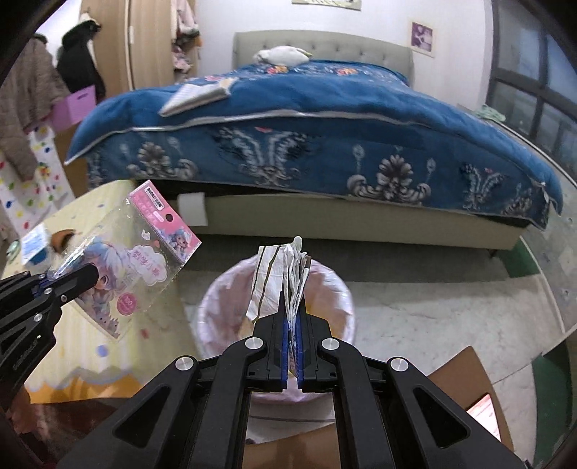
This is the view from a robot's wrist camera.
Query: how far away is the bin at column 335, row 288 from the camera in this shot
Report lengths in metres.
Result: 0.396
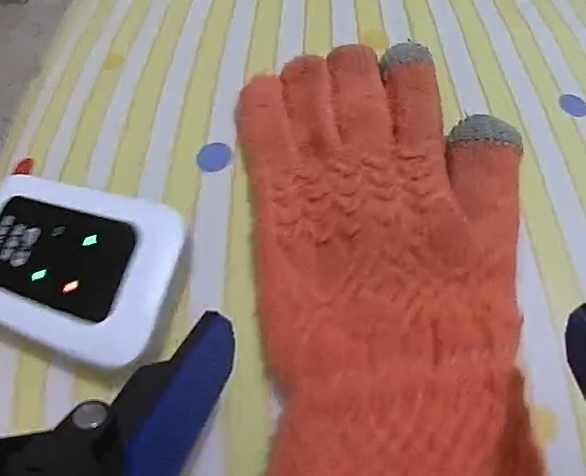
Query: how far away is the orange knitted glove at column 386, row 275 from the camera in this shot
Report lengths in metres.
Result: 0.147
